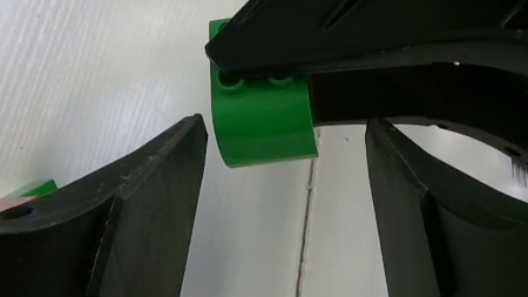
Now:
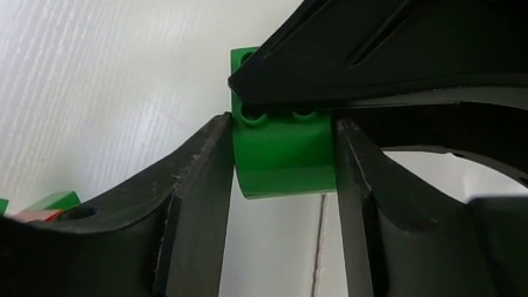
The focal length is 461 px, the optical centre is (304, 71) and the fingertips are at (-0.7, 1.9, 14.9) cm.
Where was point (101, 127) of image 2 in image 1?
[82, 116]
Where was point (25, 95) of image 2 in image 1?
[3, 83]
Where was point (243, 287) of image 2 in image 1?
[226, 279]
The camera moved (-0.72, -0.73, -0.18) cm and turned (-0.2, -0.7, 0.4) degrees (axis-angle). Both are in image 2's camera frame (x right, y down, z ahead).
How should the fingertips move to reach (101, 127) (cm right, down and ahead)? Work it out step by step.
Match in image 1: (82, 116)
Lens distortion: small
Without the rotation = (82, 116) rotated by (0.2, 0.7, -0.4) degrees = (89, 116)
Disparity in x = 89 - 101 = -12 px
Pixels from centre = 89 - 304 = -215 px
Depth = (focal length × move right - pixels from centre × move ahead) / disparity = (461 × (-0.72) - (-215) × (-0.18)) / (-12) = (-331.92 - 38.7) / (-12) = -370.62 / (-12) = 30.9 cm
Right of the camera = (x - centre x) × depth / focal length = (101 - 304) × 30.9 / 461 = -13.6 cm
Down from the camera = (y - centre y) × depth / focal length = (127 - 71) × 30.9 / 461 = 3.8 cm
Offset = (right, down, depth) - fingertips = (-13.6, 3.8, 30.9) - (-0.7, 1.9, 14.9) = (-12.9, 1.9, 16.0) cm
Would the fingertips close on that exact spot? no
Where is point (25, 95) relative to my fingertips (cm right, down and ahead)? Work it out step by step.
Match in image 1: (3, 83)
Lens distortion: small
Without the rotation = (3, 83) rotated by (0.2, 0.7, -0.4) degrees = (11, 83)
Disparity in x = 11 - 25 = -14 px
Pixels from centre = 11 - 304 = -293 px
Depth = (focal length × move right - pixels from centre × move ahead) / disparity = (461 × (-0.72) - (-293) × (-0.18)) / (-14) = (-331.92 - 52.74) / (-14) = -384.66 / (-14) = 27.5 cm
Right of the camera ≈ -16.9 cm
Down from the camera ≈ 1.5 cm
Offset = (right, down, depth) - fingertips = (-16.9, 1.5, 27.5) - (-0.7, 1.9, 14.9) = (-16.2, -0.4, 12.6) cm
Would the fingertips close on that exact spot? no
